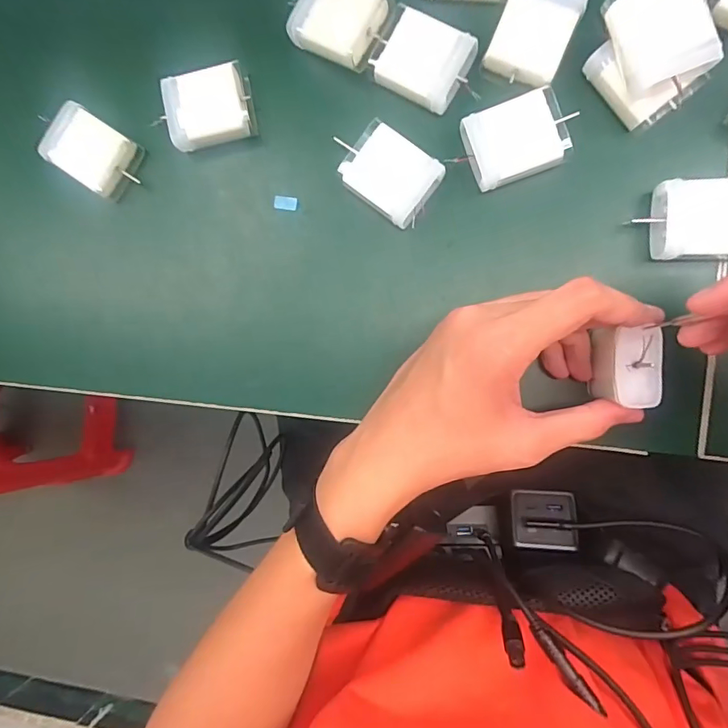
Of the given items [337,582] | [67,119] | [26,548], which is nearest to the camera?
[337,582]

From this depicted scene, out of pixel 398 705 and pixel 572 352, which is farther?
pixel 398 705

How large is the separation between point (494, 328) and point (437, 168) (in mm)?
115

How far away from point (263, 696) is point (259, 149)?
0.336 meters

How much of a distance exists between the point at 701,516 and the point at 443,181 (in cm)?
35.9

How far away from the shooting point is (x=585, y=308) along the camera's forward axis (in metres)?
0.204

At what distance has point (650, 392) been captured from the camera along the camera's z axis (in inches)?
8.96

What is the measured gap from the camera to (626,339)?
0.753ft

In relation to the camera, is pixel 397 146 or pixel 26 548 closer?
pixel 397 146

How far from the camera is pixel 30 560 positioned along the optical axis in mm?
1055

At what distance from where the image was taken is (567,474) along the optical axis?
40.6 centimetres

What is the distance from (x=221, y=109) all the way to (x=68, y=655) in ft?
4.572

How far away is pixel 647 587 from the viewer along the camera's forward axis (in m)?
0.328

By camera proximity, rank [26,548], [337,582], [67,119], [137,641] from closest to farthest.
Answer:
[337,582]
[67,119]
[26,548]
[137,641]

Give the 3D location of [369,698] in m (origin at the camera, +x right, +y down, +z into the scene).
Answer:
(0.003, 0.213, 0.299)

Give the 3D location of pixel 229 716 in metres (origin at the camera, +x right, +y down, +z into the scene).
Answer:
(-0.079, 0.206, 0.276)

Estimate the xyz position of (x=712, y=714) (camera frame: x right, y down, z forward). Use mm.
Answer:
(243, 245, 329)

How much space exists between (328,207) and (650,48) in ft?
0.615

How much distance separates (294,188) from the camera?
0.297 metres

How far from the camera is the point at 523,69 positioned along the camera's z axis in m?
0.264

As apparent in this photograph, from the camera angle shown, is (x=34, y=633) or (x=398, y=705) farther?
(x=34, y=633)

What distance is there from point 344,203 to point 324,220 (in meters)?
0.016

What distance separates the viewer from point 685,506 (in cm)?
40.1
